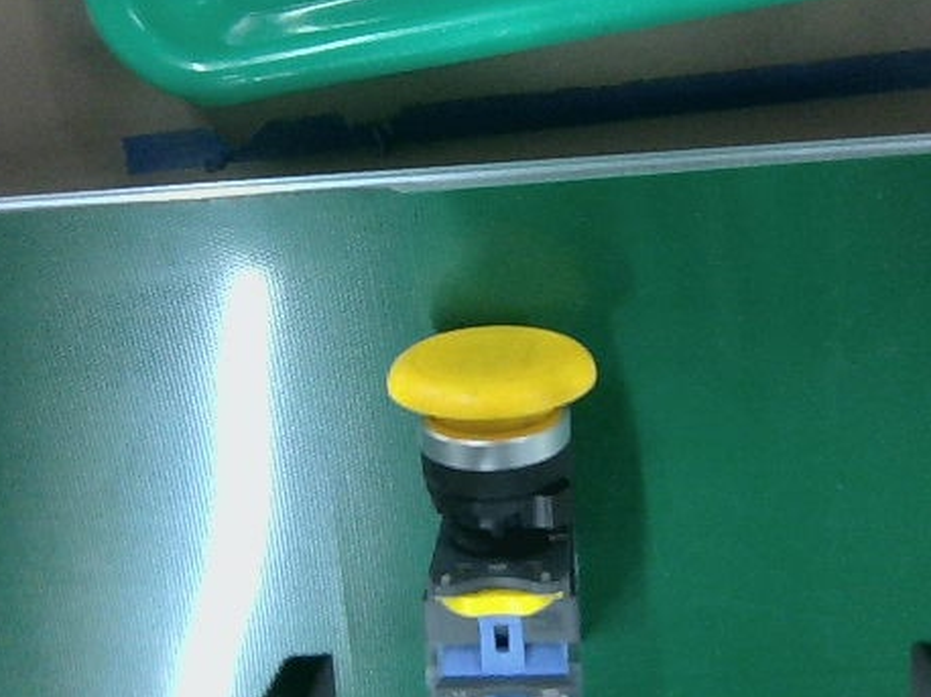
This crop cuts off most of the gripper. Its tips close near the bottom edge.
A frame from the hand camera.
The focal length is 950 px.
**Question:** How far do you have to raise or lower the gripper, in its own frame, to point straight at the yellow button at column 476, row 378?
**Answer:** up 4.7 centimetres

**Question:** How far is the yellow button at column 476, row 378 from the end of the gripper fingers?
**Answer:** ~5.6 centimetres

